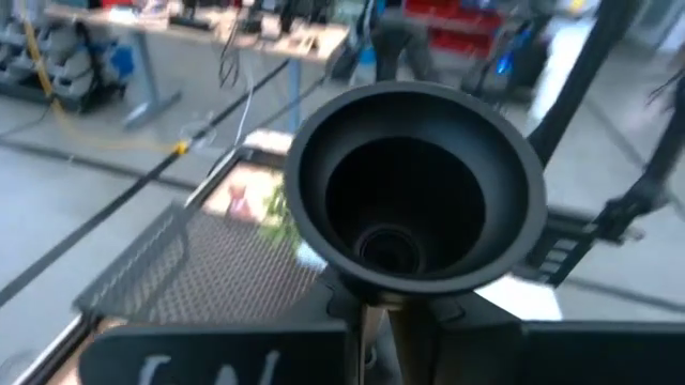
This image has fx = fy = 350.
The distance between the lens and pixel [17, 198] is one hundred ninety-one centimetres.
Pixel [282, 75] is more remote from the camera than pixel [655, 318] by one hundred ninety-four centimetres.
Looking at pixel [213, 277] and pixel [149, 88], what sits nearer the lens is pixel [213, 277].
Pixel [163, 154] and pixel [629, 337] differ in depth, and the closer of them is pixel [629, 337].
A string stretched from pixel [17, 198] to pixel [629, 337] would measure two hundred sixty-four centimetres.
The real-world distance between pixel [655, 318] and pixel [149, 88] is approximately three hundred sixty-five centimetres.
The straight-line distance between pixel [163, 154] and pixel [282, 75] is one hundred seventy-six centimetres.
